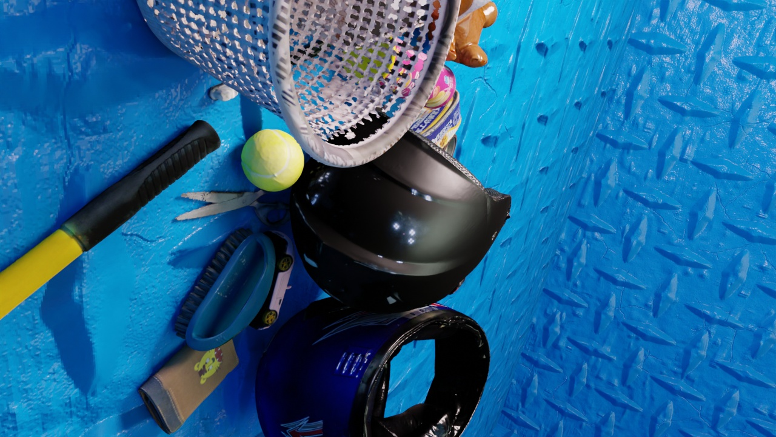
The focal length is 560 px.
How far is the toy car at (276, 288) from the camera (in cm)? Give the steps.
Edges: (280, 232), (265, 328)
True size parallel to the image plane: about 11.7 cm
Apparent size = sqrt((280 - 265)^2 + (328 - 232)^2) = 97 px
Depth = focal length * true size / apparent size = 560 * 11.7 / 97 = 67.5 cm
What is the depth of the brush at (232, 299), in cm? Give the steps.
Edges: (268, 236), (194, 349)
True size parallel to the image plane: about 14.7 cm
Apparent size = sqrt((268 - 194)^2 + (349 - 236)^2) = 135 px
Depth = focal length * true size / apparent size = 560 * 14.7 / 135 = 61.0 cm
